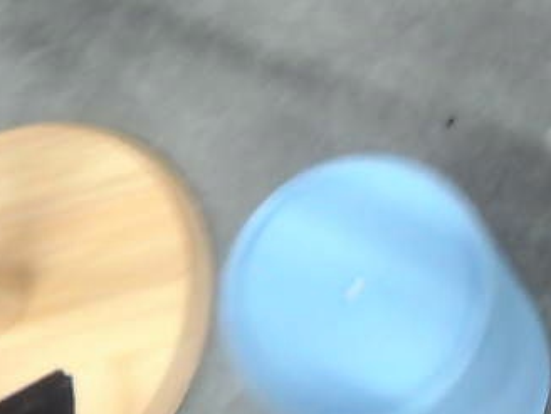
point x=242, y=49 depth from viewpoint: 31.3 cm
deeper of point x=209, y=78 and point x=489, y=170: point x=209, y=78
point x=367, y=241 depth value: 15.5 cm
point x=104, y=106 camera depth: 32.3 cm
point x=71, y=308 depth: 28.0 cm
